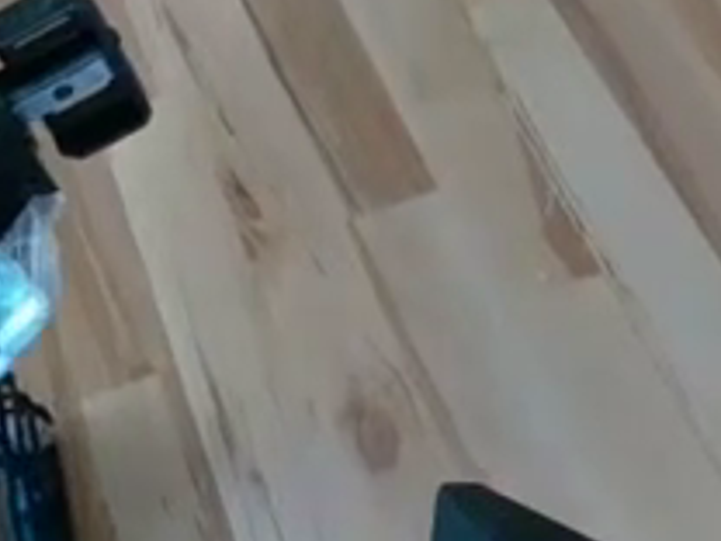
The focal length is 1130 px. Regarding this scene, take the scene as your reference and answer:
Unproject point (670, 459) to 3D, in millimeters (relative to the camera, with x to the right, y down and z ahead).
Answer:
(112, 71, 442)

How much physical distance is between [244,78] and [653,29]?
186 mm

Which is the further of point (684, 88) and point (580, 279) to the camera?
point (684, 88)

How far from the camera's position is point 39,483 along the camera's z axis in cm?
41.2

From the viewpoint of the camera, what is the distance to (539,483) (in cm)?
43.8

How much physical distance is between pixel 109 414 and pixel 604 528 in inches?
7.74

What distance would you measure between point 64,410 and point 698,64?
318 millimetres

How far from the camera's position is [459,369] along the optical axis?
0.464 m

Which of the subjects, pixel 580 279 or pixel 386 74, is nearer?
pixel 580 279

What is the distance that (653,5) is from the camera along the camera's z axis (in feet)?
1.841

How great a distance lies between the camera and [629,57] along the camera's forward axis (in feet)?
1.786

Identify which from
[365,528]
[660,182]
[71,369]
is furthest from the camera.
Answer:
[660,182]

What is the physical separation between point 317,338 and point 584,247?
11.6 centimetres

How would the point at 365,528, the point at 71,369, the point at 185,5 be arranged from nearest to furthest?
1. the point at 365,528
2. the point at 71,369
3. the point at 185,5

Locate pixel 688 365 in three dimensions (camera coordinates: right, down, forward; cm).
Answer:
(12.3, 3.8, 46.3)

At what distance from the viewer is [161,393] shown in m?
0.461

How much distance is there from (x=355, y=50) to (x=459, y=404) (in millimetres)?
191

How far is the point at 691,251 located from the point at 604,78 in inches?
3.76

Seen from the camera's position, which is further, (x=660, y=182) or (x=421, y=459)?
(x=660, y=182)

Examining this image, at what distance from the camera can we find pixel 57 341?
0.476 meters

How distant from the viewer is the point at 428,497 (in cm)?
43.6

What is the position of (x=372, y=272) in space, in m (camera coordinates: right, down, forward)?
(0.003, 0.001, 0.490)

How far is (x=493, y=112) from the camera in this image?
1.742 ft
